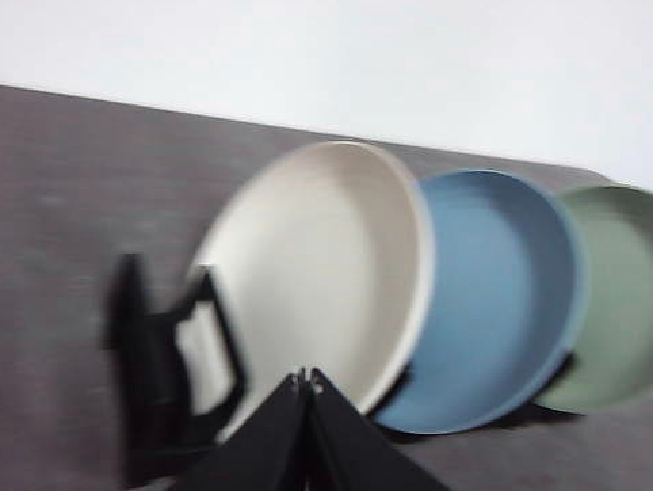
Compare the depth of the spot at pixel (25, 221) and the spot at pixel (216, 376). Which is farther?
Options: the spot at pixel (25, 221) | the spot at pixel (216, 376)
the spot at pixel (25, 221)
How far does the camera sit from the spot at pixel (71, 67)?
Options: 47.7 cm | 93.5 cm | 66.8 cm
66.8 cm
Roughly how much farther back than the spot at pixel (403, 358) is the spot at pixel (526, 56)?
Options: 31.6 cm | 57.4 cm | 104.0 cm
57.4 cm
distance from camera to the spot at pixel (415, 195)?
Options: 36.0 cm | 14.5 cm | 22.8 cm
36.0 cm
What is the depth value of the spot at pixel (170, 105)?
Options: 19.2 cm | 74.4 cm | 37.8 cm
74.4 cm
